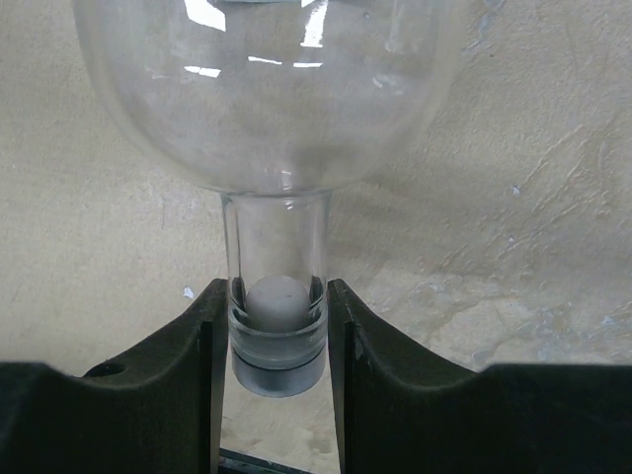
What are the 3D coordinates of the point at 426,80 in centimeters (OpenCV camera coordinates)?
(3.8, -5.5, 15.3)

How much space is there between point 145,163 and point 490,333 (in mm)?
164

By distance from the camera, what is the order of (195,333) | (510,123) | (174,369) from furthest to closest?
(510,123) → (195,333) → (174,369)

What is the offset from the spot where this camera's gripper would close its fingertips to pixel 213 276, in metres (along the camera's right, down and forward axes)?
(-0.034, 0.000, 0.044)

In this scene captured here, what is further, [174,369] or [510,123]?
[510,123]

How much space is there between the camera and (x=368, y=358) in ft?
0.27

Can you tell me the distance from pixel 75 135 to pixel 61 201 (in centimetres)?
3.3

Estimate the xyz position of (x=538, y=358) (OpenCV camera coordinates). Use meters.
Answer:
(0.096, 0.053, 0.192)

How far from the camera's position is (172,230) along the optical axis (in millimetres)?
186

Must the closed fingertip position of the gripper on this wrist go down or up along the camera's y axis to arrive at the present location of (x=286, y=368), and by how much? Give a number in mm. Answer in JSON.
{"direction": "down", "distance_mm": 24}

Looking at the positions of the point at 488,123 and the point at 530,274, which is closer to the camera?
the point at 488,123

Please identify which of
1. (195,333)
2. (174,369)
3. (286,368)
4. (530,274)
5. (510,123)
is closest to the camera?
(174,369)

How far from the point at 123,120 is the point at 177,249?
58mm

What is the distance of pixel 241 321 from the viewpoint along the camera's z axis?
13.4 cm

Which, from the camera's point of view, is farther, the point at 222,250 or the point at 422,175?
the point at 222,250

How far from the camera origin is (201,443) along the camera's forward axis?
0.09 metres

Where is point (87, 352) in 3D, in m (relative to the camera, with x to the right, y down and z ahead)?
(-0.122, 0.061, 0.218)

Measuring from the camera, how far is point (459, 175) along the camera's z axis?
0.17m

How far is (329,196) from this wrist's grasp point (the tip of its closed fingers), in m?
0.05

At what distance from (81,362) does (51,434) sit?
218mm

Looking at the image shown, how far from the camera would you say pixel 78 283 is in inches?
7.94

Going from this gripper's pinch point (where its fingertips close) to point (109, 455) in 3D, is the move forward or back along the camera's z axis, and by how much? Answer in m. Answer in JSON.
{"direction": "back", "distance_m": 0.100}

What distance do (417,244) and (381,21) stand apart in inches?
3.30

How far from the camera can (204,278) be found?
0.635ft

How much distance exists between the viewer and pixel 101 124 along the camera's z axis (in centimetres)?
17.0

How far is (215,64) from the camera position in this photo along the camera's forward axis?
0.517 ft

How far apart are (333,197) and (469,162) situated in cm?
5.2
